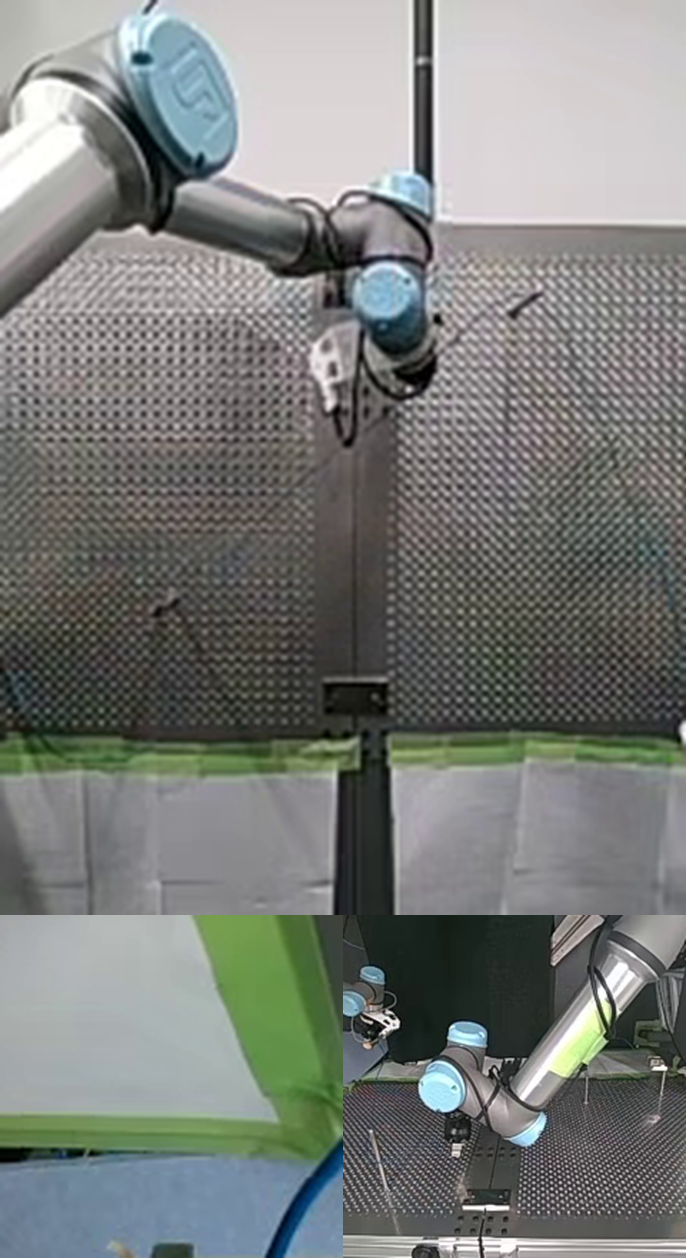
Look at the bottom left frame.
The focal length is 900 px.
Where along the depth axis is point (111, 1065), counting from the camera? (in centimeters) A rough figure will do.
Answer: roughly 41 centimeters
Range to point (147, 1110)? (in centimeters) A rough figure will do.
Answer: roughly 43 centimeters
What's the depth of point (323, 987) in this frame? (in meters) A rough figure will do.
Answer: roughly 0.33 meters
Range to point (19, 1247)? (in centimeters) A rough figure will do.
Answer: roughly 51 centimeters
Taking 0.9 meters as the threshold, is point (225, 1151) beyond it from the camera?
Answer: no
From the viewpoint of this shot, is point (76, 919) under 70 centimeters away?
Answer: yes
